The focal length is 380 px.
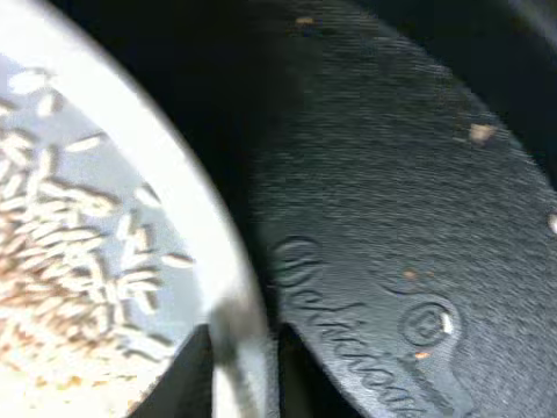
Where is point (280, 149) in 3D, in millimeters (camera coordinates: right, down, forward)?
(0, -14, 90)

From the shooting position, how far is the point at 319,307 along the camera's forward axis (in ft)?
0.328

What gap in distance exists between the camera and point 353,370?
10.6cm

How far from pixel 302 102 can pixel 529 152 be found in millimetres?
58

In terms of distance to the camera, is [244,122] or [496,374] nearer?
[244,122]

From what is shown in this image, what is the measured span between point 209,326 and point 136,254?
0.96 inches

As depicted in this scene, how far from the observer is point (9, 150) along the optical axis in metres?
0.077

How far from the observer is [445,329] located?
0.106 meters

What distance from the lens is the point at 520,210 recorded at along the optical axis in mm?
100

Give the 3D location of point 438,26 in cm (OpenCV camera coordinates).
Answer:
(3.6, -4.1, 8.7)

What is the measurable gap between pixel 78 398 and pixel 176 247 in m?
0.047

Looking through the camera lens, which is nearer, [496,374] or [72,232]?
[72,232]

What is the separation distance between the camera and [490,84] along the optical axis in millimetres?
92

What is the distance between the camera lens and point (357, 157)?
0.092m

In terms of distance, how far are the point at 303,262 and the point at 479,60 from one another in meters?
0.063

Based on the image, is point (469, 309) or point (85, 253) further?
point (469, 309)

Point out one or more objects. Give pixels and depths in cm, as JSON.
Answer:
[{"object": "round black tray", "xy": [422, 209], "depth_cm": 9.7}]

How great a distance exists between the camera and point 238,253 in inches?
3.48
